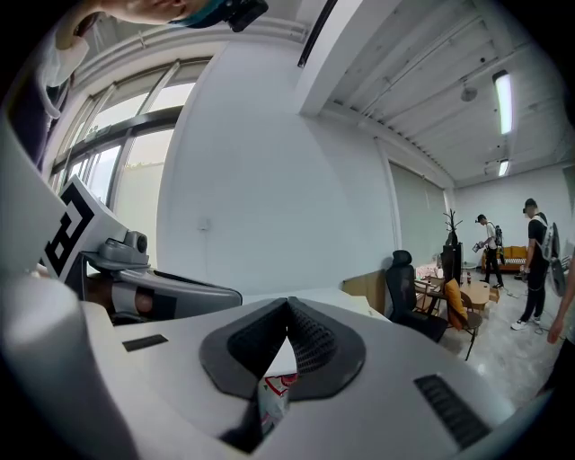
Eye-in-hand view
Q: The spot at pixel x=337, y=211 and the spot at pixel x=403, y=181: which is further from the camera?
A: spot at pixel x=403, y=181
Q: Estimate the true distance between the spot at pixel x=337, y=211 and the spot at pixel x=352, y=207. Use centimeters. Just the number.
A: 19.4
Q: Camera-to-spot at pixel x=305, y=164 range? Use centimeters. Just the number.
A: 109.6
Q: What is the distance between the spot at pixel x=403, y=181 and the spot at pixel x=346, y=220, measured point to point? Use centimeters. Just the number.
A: 173.7
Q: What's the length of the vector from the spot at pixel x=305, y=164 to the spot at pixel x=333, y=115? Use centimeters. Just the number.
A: 76.8
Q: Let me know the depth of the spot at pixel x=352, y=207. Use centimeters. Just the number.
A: 120.0
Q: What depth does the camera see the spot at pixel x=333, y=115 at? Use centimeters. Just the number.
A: 117.4
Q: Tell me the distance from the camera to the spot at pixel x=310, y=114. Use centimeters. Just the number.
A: 113.5
